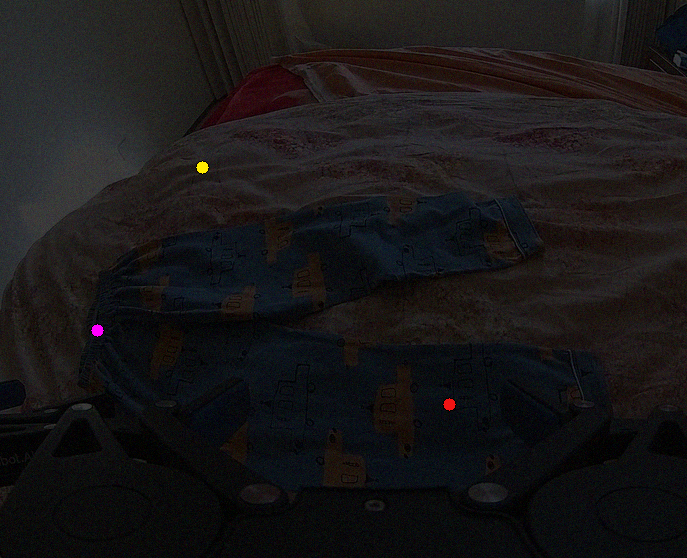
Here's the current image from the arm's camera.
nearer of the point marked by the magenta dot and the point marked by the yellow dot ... the point marked by the magenta dot
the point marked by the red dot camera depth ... 37.1 cm
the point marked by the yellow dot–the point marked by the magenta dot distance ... 34.3 cm
